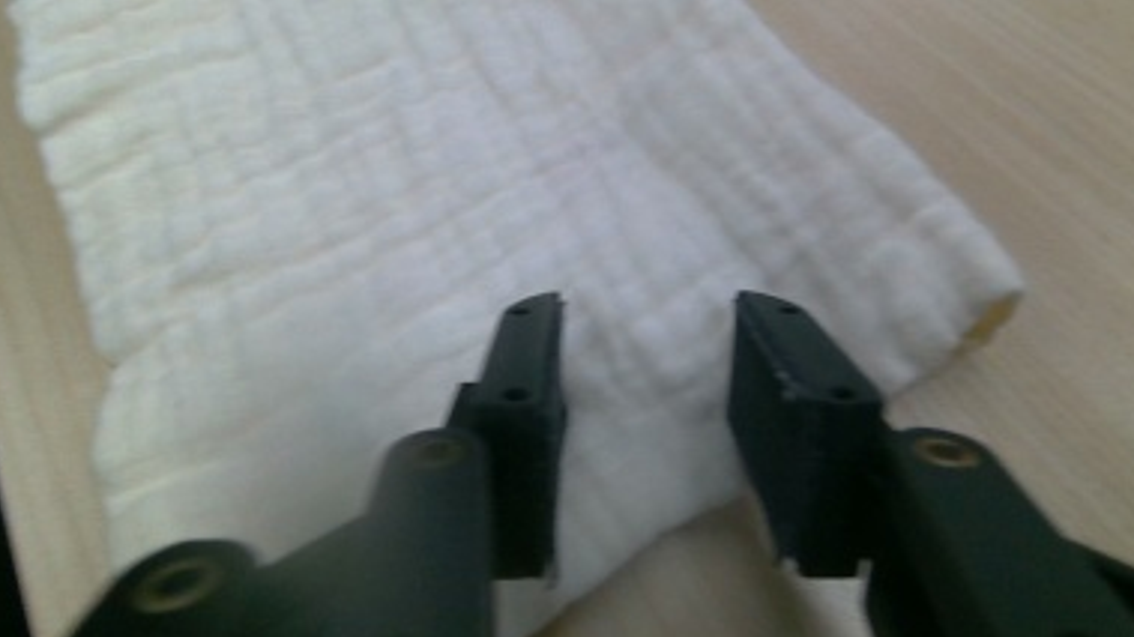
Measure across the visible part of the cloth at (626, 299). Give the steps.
Actual size ≈ 14.7 cm
Edges: (85, 299), (1003, 299)
Size in pixels = 1003 - 85 = 918 px
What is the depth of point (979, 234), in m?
0.091
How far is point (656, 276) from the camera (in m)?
0.101
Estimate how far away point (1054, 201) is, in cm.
12.5
